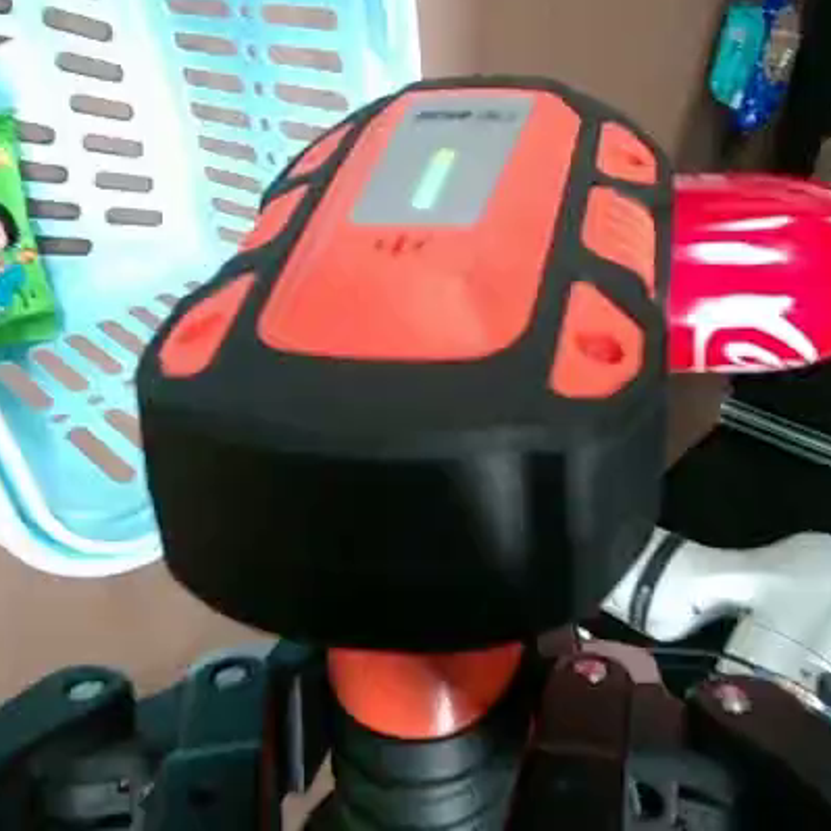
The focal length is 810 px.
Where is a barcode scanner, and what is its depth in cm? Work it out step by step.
Location: (425, 334)
Endpoints: (145, 357), (667, 369)
Size in the image = √((667 − 145)² + (369 − 357)²) = 522 px
Physical size ≈ 5.8 cm
Depth = focal length × physical size ÷ size in the image = 810 × 5.8 ÷ 522 = 9.0 cm
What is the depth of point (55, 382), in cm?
41.1
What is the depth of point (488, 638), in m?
0.08
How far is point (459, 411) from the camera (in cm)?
7.9
